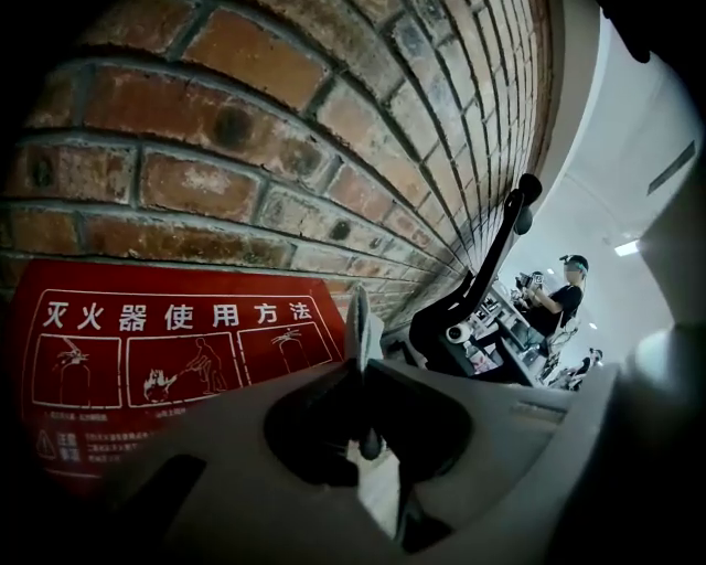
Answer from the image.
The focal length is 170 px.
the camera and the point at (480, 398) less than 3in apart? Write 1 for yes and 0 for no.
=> 1
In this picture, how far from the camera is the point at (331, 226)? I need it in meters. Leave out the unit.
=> 0.222
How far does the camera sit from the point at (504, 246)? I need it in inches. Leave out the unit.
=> 16.4
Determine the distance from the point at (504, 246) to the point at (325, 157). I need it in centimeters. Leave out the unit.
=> 56.7
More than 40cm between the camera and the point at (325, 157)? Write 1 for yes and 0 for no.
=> 0
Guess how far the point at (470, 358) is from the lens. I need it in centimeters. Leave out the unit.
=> 60.0
